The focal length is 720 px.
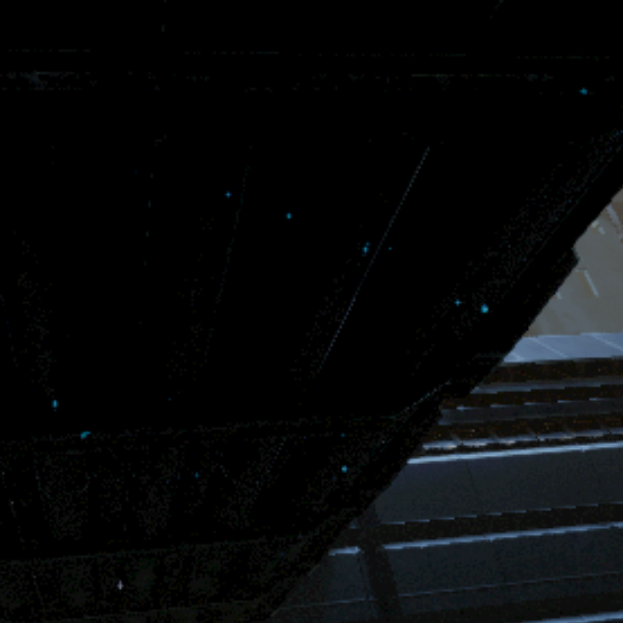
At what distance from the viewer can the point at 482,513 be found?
793cm

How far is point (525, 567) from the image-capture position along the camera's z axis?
7667 millimetres

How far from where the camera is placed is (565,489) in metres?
8.38

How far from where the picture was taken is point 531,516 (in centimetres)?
812

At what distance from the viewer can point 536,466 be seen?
847 centimetres

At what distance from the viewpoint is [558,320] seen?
27926mm

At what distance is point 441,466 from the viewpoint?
26.8 ft

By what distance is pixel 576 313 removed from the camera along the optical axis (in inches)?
1116
